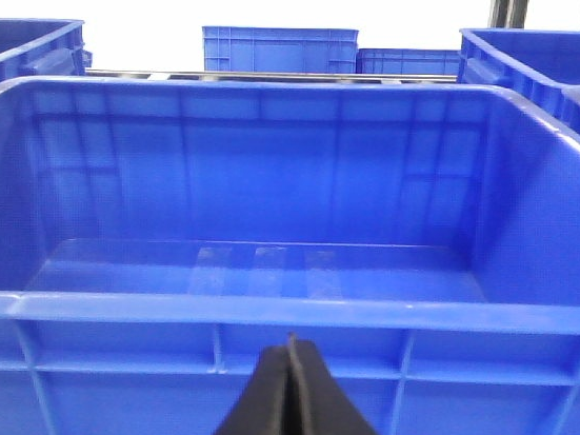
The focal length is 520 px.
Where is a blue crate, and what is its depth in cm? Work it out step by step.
Location: (238, 50)
Endpoints: (204, 48), (355, 51)
Apparent size = sqrt((355 - 204)^2 + (51 - 48)^2) = 151 px
True size ≈ 42.1 cm
Depth = focal length * true size / apparent size = 520 * 42.1 / 151 = 145.0 cm
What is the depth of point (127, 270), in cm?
47.7
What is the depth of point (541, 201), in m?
0.365
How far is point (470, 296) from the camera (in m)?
0.454
